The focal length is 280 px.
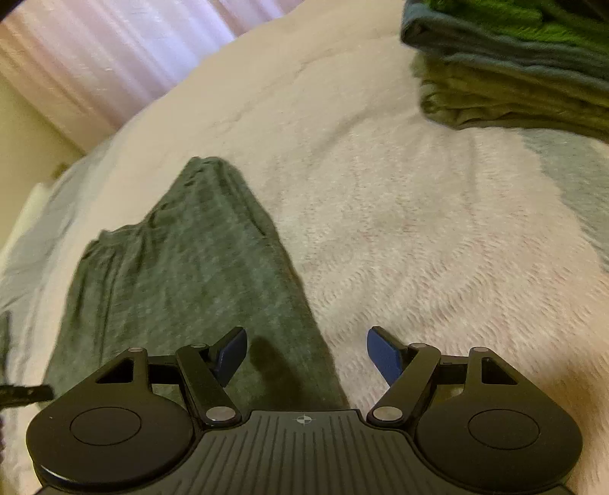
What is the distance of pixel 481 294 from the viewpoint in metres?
0.11

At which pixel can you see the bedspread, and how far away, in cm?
(419,248), 13.5 cm

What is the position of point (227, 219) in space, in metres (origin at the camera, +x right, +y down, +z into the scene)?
(-0.055, -0.037, 0.219)

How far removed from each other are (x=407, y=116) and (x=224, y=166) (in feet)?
0.58

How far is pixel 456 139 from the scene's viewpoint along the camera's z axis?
152 millimetres

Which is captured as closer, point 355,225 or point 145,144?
point 355,225

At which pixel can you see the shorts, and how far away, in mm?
[183, 274], 214 mm

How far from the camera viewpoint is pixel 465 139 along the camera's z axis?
0.487 ft

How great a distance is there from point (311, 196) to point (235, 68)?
1.575 feet

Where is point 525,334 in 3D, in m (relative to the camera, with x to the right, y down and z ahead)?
(0.097, 0.030, 0.091)

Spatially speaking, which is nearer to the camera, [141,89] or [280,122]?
[280,122]

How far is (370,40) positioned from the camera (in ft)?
0.87

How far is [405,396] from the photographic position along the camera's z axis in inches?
2.54

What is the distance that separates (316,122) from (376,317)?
18.2 cm

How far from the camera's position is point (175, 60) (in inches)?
40.23

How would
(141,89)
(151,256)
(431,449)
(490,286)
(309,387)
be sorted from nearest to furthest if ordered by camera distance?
(431,449) < (490,286) < (309,387) < (151,256) < (141,89)

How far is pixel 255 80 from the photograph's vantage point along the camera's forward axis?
369mm

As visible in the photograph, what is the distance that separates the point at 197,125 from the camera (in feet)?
1.28

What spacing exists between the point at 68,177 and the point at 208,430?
4.766ft
